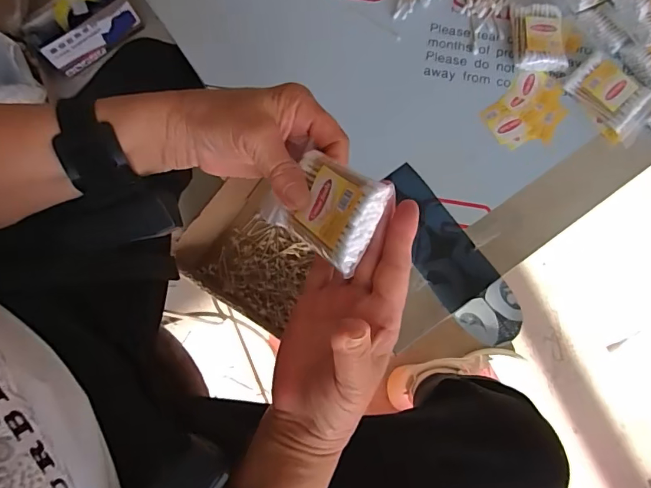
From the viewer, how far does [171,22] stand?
0.55 m

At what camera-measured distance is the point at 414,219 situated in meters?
0.29

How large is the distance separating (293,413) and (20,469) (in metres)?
0.14

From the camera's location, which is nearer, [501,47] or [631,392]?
[501,47]

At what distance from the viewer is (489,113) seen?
1.528 ft

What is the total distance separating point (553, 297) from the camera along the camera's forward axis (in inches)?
33.80

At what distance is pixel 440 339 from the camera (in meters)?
0.84

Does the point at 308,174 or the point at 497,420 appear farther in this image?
the point at 497,420

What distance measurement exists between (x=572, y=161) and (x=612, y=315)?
54.5 centimetres

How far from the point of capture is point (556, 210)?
17.11 inches

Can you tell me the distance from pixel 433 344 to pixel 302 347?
0.59 metres

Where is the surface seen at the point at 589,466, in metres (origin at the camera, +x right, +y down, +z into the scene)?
(0.457, 0.384, 0.776)

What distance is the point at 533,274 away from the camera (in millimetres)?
862

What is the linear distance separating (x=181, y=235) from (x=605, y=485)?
2.771 ft

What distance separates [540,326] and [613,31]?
1.824ft

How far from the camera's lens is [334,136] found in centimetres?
30.8

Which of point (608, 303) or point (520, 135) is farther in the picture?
point (608, 303)

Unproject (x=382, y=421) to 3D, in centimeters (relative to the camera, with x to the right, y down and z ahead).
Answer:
(5.1, 15.7, 40.8)

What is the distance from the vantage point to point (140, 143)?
304 mm

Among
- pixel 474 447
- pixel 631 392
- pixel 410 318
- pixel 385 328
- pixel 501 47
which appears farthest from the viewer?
pixel 631 392

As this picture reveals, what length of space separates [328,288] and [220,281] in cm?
61.3

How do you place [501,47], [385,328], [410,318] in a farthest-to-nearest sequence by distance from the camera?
[501,47]
[410,318]
[385,328]

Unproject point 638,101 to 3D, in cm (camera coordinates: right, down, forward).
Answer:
(31.7, -14.3, 43.4)
